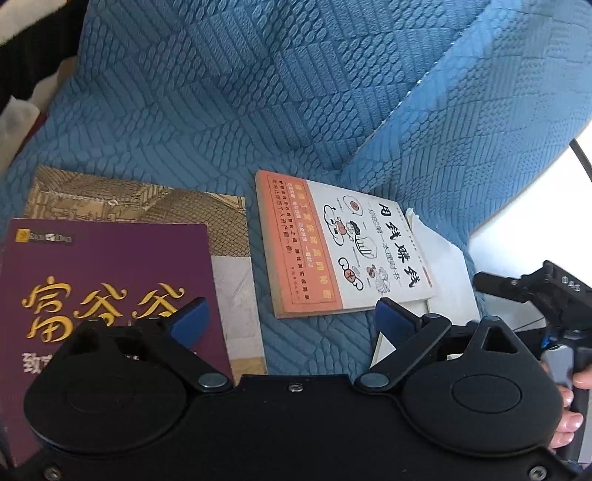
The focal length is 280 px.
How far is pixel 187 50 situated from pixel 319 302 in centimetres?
26.0

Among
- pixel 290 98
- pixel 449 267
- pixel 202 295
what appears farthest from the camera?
pixel 449 267

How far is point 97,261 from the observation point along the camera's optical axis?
14.2 centimetres

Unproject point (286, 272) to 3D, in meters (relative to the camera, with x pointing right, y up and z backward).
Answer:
(-0.006, -0.031, -0.217)

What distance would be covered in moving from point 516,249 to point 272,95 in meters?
0.60

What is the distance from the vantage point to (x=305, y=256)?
0.769ft

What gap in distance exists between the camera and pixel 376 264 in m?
0.28

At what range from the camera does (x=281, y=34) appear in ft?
0.68

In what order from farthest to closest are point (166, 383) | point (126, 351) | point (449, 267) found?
point (449, 267)
point (126, 351)
point (166, 383)

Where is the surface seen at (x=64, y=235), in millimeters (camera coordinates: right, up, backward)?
(-151, -1, -134)

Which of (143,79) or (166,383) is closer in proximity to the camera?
(166,383)

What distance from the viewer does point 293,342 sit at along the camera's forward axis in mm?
203

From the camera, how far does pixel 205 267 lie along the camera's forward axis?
183 mm

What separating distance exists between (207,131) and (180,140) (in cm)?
3.2

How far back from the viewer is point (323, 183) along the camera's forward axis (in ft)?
0.99

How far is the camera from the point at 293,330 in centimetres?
20.8

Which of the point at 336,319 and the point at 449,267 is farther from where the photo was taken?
the point at 449,267

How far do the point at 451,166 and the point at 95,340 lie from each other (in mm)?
419

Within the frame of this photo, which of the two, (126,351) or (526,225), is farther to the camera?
(526,225)

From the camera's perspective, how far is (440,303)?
0.34 meters

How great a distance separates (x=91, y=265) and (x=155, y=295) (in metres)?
0.05

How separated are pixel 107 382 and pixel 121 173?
0.19 m

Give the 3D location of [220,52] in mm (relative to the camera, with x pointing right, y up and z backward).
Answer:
(-70, 172, -213)
